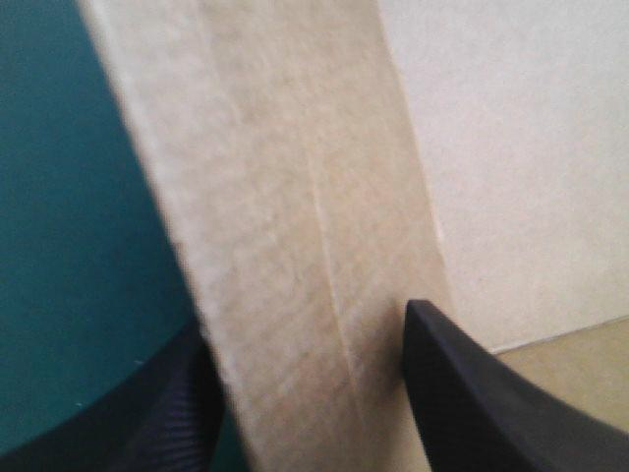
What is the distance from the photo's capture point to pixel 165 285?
0.183 metres

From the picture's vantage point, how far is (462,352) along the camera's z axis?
0.090 meters

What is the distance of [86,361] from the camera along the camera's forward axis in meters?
0.187

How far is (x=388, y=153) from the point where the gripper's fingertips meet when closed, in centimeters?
6.3

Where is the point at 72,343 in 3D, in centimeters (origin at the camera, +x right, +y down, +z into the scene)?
(-9.0, 5.0, 18.5)

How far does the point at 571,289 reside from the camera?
0.189 metres

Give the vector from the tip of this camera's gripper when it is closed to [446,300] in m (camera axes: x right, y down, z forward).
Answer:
(0.047, 0.000, 0.054)

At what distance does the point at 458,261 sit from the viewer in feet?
0.599

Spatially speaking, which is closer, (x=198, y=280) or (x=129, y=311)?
(x=198, y=280)

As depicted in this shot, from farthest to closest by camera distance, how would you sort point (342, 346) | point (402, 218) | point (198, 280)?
point (402, 218)
point (342, 346)
point (198, 280)

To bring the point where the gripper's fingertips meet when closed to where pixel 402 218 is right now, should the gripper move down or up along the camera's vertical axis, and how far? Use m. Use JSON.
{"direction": "up", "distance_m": 0.029}

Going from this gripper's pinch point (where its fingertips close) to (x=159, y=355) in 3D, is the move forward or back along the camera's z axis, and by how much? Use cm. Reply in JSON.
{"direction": "back", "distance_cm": 2.8}

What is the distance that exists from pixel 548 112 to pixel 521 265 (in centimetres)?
5.7

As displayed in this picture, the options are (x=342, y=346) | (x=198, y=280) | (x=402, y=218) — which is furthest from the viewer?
(x=402, y=218)

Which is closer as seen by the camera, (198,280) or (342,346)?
(198,280)

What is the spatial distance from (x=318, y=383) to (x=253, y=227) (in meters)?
0.035

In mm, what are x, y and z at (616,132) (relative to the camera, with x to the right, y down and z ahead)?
(110, -29, 177)

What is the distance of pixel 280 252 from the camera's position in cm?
9.4

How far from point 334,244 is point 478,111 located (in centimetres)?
9.2

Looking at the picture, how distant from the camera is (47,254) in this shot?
17.6 centimetres

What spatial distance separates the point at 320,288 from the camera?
0.338 ft

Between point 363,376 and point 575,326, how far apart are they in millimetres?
122

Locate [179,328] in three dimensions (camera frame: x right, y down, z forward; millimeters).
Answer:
(-50, 45, 187)

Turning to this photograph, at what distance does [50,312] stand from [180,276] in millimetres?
49

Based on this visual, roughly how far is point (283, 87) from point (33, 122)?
105 mm

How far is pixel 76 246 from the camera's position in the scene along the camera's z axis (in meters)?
0.177
